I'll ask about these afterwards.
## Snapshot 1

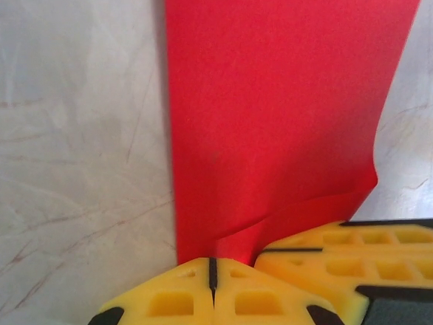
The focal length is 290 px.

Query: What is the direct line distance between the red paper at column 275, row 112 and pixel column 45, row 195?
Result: 61 mm
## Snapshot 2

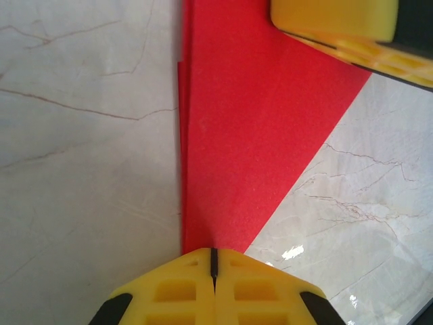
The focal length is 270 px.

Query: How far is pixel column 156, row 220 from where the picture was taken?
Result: 81 mm
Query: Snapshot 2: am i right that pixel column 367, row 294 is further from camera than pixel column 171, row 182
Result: yep
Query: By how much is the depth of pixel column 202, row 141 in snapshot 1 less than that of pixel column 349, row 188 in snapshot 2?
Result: 60 mm
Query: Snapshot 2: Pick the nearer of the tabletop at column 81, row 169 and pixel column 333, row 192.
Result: the tabletop at column 81, row 169
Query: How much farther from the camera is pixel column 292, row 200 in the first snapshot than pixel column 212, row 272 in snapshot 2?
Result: 31 mm
